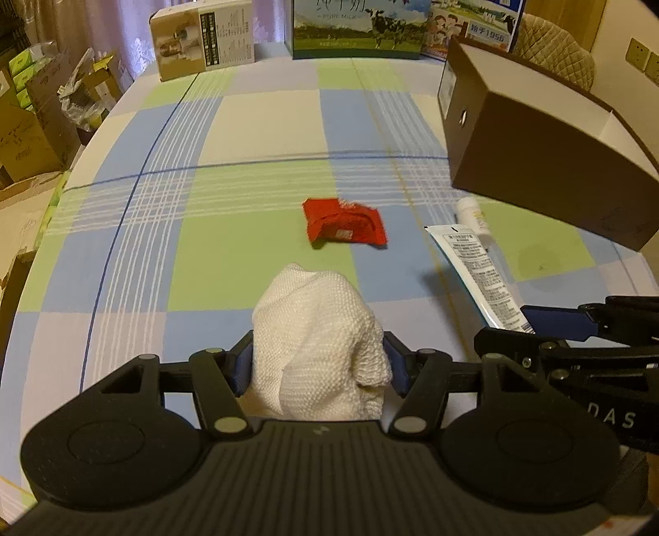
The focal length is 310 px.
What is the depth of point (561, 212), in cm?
27.8
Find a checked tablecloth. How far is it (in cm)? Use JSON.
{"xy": [255, 124], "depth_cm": 35.2}
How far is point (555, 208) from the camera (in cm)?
27.7
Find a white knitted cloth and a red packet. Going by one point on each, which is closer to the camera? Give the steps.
White knitted cloth: at (317, 342), depth ≈ 10.8 cm
Red packet: at (344, 225), depth ≈ 24.2 cm
Comparison: 10.8 < 24.2
Answer: white knitted cloth
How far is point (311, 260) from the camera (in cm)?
24.4
